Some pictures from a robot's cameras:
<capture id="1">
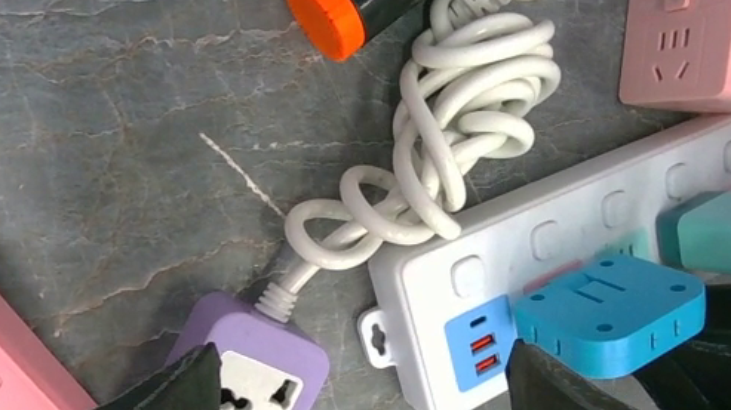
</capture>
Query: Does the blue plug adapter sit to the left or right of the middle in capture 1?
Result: Right.
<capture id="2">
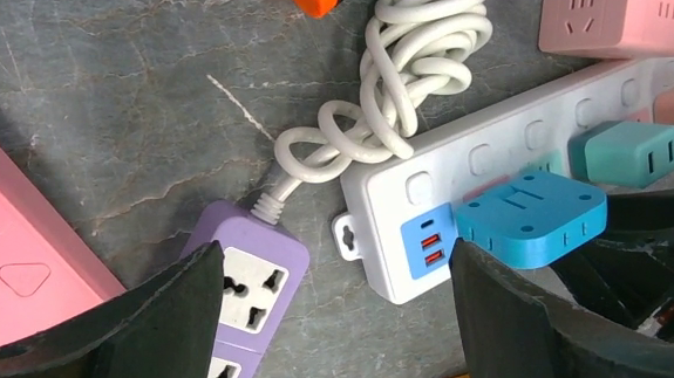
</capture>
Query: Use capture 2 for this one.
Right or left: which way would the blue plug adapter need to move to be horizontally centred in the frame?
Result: Left.
